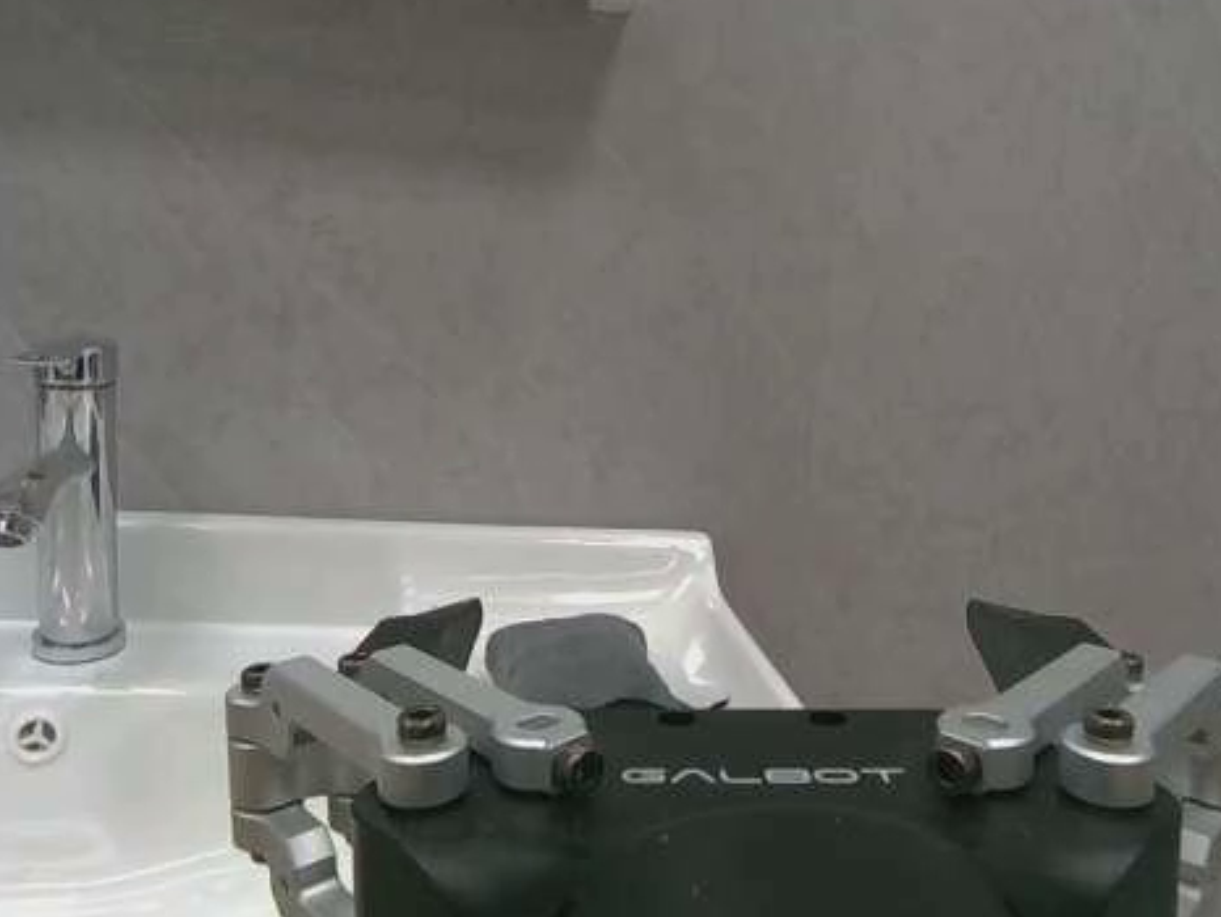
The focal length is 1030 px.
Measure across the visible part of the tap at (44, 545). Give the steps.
True size ≈ 19.1 cm
Endpoints: (39, 347), (48, 662)
Size in pixels = sqrt((48 - 39)^2 + (662 - 347)^2) = 315 px
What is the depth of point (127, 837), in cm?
56.9
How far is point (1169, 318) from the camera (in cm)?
83.7
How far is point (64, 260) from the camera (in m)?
0.656
